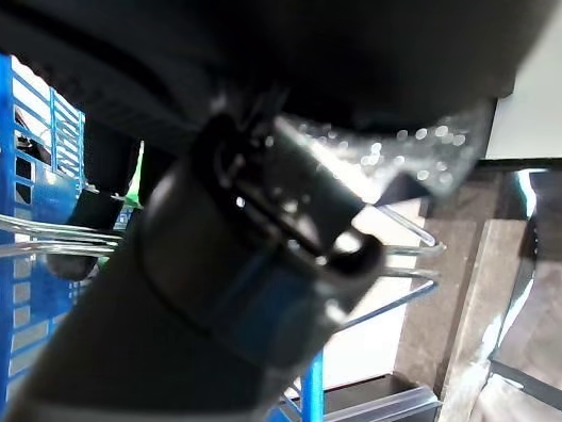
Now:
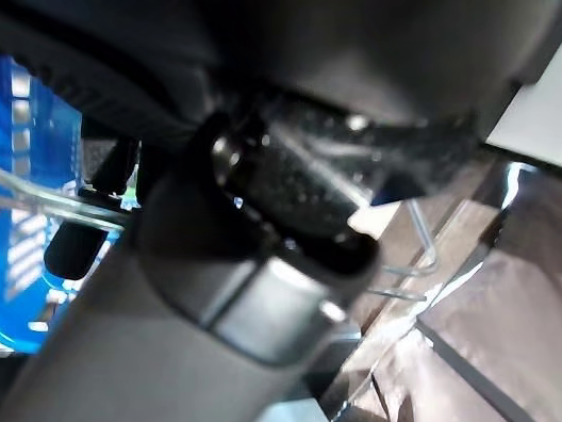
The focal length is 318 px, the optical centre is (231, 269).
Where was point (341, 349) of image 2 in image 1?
[420, 421]
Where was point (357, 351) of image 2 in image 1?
[439, 419]
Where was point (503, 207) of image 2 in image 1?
[529, 216]
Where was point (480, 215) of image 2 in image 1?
[510, 231]
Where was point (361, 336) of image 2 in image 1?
[437, 399]
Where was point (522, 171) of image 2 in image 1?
[532, 175]
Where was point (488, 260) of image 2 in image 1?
[537, 274]
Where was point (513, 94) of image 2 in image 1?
[492, 110]
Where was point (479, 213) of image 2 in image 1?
[508, 229]
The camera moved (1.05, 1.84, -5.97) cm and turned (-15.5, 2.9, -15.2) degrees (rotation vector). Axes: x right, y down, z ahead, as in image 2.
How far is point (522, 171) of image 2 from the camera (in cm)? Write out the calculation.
Same point in image 1: (532, 175)
Lens distortion: small
Corrected for the turn = (532, 175) rotated by (15.5, -2.9, 15.2) degrees = (552, 168)
Shift in x = 552 - 522 = 30 px
Pixels from centre = 552 - 231 = 321 px
Depth = (focal length · move right - pixels from centre · move ahead) / shift = (318 · 1.05 - 321 · (-5.97)) / 30 = (333.9 - (-1916.37)) / 30 = 2250.27 / 30 = 75.0 cm
